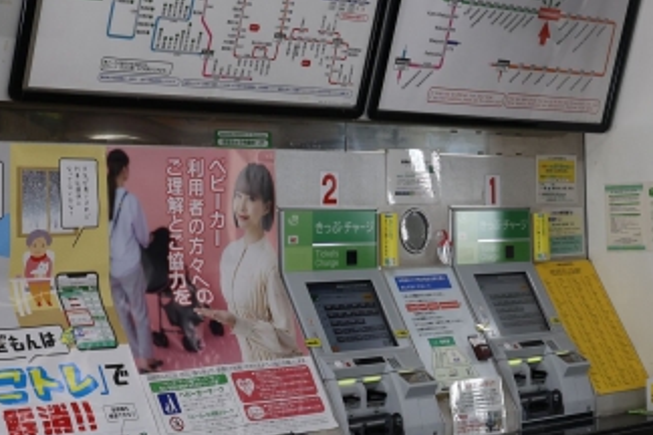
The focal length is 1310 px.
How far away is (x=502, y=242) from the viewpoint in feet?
17.7

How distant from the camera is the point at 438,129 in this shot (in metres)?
5.18

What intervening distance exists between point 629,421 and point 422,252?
1.06 meters

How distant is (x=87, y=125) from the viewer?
4.15 metres

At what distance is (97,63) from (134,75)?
0.47 feet

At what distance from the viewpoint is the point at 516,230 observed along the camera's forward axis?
17.8ft

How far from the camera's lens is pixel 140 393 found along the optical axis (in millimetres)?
4023

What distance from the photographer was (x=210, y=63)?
169 inches

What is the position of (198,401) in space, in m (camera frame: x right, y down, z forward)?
(-0.40, 0.57, 4.13)

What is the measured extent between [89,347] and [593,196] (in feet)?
8.50

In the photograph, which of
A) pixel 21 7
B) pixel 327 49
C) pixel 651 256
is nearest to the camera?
pixel 21 7

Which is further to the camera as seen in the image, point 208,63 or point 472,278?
point 472,278

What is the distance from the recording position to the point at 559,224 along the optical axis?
5.62 metres

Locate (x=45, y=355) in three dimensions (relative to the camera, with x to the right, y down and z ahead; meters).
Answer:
(-0.82, 0.40, 3.88)

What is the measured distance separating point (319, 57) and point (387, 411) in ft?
4.12

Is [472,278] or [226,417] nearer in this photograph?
[226,417]

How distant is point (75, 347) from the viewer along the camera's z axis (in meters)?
3.96

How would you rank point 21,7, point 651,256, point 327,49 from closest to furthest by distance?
point 21,7, point 327,49, point 651,256

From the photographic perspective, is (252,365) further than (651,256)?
No

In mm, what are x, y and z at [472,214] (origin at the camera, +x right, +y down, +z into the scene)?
(588, -12, 5256)

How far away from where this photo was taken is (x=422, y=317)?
4931 millimetres

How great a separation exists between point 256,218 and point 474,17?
1216 millimetres

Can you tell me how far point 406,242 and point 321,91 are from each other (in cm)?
76
